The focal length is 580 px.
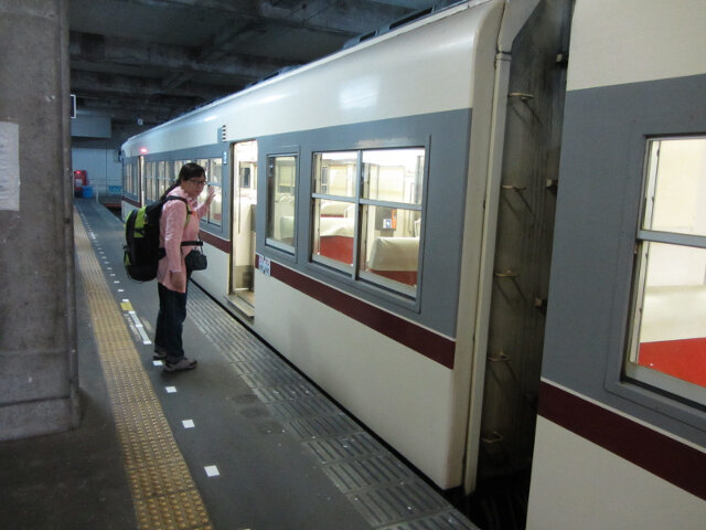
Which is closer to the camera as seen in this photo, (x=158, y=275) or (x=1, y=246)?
(x=1, y=246)

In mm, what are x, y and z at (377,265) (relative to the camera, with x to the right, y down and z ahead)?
(172, 4, 3992)

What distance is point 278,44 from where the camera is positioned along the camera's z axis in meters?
11.6

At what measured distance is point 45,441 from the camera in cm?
355

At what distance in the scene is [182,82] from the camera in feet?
49.8

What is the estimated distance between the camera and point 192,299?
7.66 m

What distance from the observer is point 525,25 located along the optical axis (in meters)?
2.97

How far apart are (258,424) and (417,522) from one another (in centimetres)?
146

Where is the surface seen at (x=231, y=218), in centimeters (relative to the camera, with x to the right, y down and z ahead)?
(-145, -56, 685)

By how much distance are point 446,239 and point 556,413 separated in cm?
106

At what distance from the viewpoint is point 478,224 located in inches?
119

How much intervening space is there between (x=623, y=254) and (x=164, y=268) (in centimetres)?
364

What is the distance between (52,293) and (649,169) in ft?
10.9

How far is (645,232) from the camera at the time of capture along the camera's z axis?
217 centimetres

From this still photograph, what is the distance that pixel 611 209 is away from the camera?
2277 millimetres

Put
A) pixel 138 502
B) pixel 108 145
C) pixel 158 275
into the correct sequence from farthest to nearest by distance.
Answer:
1. pixel 108 145
2. pixel 158 275
3. pixel 138 502

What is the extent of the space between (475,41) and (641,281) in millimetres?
1428

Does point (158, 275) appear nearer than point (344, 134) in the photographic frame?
No

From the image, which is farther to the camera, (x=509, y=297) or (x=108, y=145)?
(x=108, y=145)

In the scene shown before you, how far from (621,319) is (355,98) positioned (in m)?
2.40

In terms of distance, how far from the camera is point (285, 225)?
5551 mm

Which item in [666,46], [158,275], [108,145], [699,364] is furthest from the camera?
[108,145]

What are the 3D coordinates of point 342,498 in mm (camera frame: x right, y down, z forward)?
(-58, 1286, 3170)
